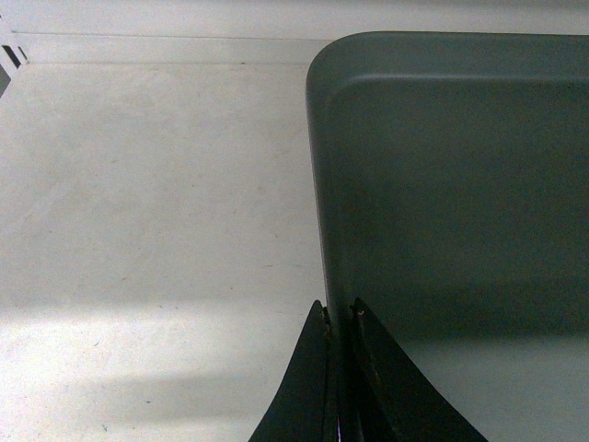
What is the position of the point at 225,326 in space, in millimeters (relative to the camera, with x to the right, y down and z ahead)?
(-39, 51, 191)

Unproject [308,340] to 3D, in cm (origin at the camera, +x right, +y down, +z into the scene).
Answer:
(0.2, 2.4, 8.0)

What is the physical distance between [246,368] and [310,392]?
4.79 inches

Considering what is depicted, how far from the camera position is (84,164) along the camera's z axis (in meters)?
0.257

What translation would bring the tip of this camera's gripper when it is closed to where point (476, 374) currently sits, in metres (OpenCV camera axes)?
(0.039, 0.018, 0.001)

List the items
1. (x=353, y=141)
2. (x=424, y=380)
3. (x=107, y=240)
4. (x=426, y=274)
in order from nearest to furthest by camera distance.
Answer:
(x=424, y=380) < (x=426, y=274) < (x=353, y=141) < (x=107, y=240)

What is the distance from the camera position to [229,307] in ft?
0.646

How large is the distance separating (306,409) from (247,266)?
0.497 ft

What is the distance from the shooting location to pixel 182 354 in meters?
0.181

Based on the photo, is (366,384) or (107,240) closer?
(366,384)

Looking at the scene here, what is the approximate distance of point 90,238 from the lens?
220mm

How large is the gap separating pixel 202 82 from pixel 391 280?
271 mm

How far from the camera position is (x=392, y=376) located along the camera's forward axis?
7.1cm

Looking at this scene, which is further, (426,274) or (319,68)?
(319,68)

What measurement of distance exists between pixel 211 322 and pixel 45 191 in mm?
151

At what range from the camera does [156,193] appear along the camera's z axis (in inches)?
9.53

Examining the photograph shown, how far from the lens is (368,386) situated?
79 millimetres

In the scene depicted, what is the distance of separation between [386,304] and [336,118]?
0.077 m

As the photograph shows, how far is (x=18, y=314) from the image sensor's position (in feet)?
0.629

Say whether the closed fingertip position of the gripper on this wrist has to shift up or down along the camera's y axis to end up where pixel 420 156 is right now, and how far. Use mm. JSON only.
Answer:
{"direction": "up", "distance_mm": 49}

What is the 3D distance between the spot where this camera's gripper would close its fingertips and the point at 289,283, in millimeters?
107

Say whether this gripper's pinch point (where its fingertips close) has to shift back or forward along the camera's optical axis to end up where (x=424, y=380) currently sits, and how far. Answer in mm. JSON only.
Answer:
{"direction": "back", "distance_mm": 31}

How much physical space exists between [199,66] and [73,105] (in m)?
0.108

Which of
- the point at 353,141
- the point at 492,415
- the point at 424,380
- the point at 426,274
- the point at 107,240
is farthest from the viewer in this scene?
the point at 107,240

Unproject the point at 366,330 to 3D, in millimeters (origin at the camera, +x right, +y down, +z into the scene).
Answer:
(15, 23, 83)

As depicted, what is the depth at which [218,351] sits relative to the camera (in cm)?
18.3

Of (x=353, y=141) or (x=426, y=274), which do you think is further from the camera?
(x=353, y=141)
